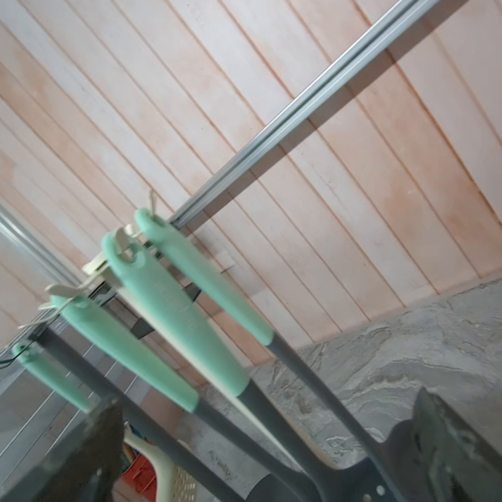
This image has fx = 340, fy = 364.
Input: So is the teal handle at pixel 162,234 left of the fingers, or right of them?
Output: Left
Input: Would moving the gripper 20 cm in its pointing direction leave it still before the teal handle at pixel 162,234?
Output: No
